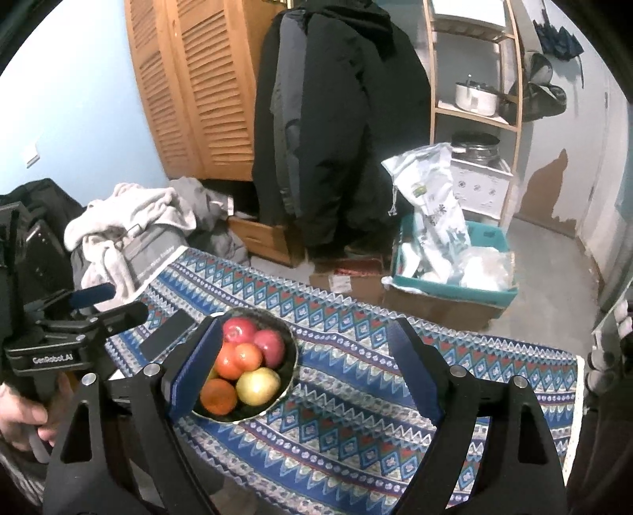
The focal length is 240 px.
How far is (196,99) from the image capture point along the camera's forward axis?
2.355 feet

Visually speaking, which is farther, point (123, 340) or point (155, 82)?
point (155, 82)

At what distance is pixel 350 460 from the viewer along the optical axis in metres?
0.27

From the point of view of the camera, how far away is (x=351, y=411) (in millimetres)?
331

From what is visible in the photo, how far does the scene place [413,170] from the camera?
1.668ft

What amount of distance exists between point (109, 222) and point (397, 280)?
84.8cm

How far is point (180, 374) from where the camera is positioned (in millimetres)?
67

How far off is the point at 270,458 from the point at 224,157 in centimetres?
93.8

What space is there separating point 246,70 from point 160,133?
66.4 cm

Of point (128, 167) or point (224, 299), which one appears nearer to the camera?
point (224, 299)

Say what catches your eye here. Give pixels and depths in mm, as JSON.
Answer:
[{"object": "bowl", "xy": [293, 355], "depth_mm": 383}]

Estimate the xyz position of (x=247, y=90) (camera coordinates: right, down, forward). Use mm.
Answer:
(-184, -514, 617)

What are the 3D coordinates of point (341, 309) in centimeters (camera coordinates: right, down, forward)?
(7.0, 10.7, 47.8)

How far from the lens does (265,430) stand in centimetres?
32.0

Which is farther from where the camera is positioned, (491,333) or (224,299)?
(491,333)

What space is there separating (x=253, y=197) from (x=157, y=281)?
680mm

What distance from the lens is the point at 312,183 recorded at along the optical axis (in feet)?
1.97

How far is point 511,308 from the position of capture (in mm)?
756
